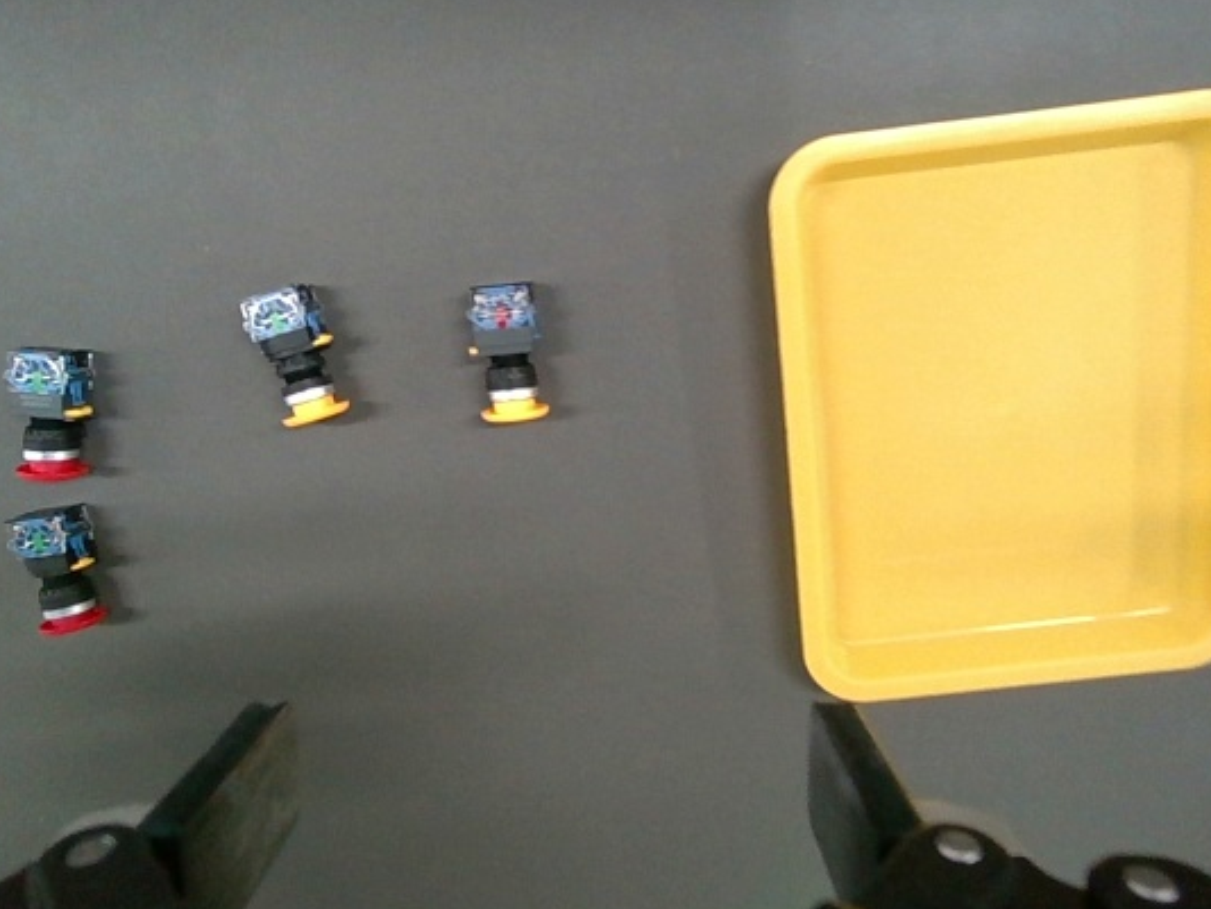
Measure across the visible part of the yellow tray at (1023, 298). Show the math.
Actual size: about 33.5 cm
Edge pixels: (1015, 116), (1059, 679)
Size in the image = sqrt((1059 - 1015)^2 + (679 - 116)^2) = 565 px
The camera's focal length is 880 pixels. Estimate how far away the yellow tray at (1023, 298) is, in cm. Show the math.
Depth = focal length * actual size / size in the image = 880 * 33.5 / 565 = 52.2 cm
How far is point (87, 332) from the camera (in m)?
0.532
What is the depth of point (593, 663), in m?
0.570
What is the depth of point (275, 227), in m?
0.514
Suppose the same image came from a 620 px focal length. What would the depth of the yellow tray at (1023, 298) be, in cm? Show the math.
Depth = focal length * actual size / size in the image = 620 * 33.5 / 565 = 36.8 cm
